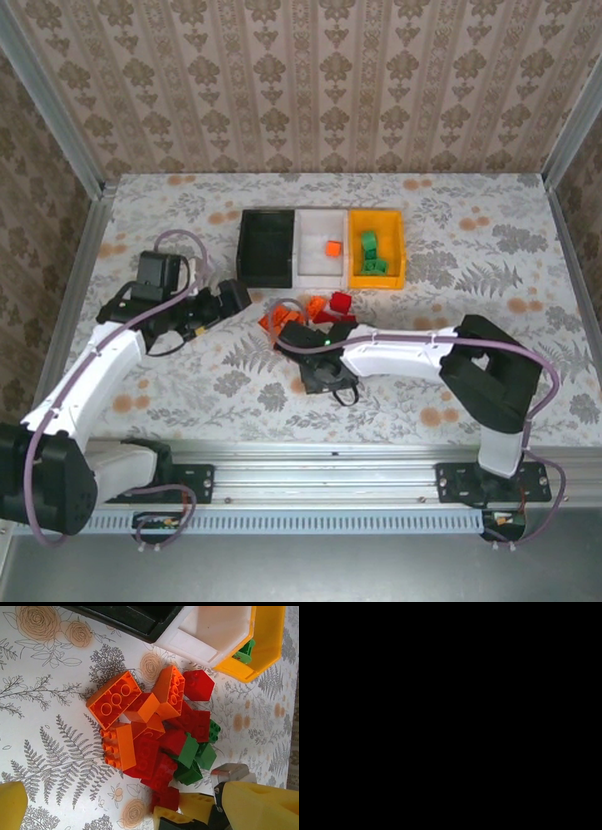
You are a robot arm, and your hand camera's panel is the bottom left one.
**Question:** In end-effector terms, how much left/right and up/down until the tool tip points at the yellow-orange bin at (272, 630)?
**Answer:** 24.6cm right, 4.1cm up

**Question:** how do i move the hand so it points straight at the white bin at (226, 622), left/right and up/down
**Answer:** 13.8cm right, 5.6cm up

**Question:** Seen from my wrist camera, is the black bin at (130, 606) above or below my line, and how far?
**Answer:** 7.5cm up

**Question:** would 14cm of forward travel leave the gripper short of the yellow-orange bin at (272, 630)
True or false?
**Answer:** true

